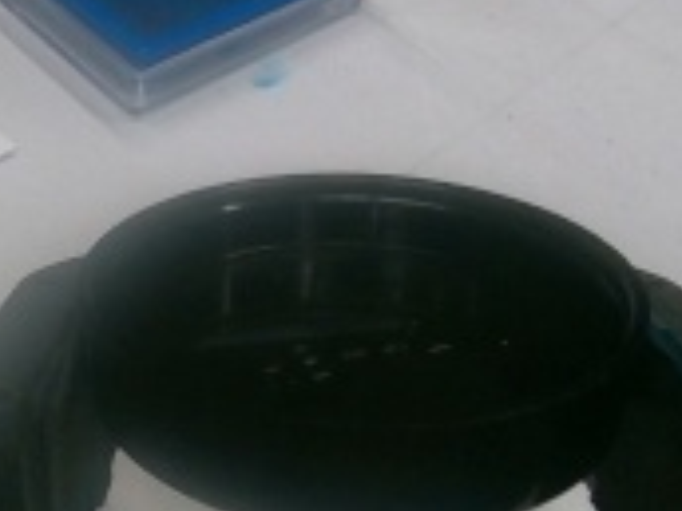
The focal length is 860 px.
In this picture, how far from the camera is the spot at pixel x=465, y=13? 27.5 cm from the camera.
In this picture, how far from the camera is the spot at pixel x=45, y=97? 20.9 cm from the camera.
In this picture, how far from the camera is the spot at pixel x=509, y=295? 8.8 cm from the camera.
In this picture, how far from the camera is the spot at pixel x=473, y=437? 6.9 cm from the camera.
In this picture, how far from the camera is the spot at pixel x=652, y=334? 8.2 cm from the camera.
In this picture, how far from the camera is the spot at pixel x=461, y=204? 9.1 cm from the camera.
